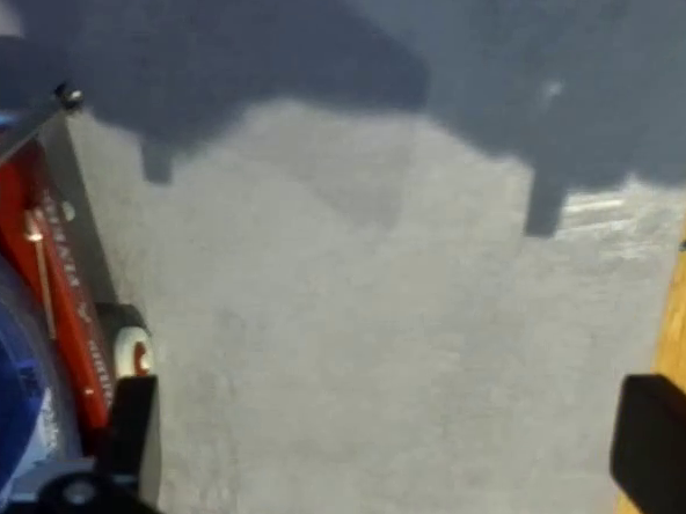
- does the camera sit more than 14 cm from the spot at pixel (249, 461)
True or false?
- True
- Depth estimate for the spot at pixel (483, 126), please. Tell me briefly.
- The camera is 21.3 cm from the spot at pixel (483, 126).
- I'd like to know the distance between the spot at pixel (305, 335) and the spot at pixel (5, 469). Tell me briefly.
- Estimated: 9.0 cm.
